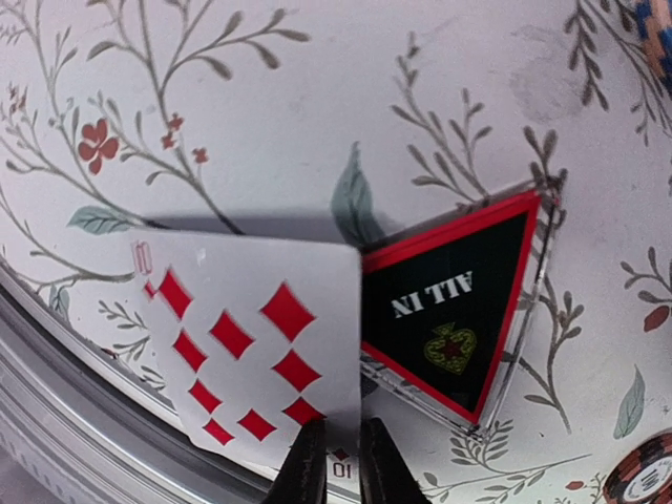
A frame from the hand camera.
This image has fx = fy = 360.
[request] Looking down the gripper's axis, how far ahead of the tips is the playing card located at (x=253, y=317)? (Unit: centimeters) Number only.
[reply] 0.5
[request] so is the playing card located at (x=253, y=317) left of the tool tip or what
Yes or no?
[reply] Yes
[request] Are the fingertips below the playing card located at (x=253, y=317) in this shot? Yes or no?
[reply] Yes
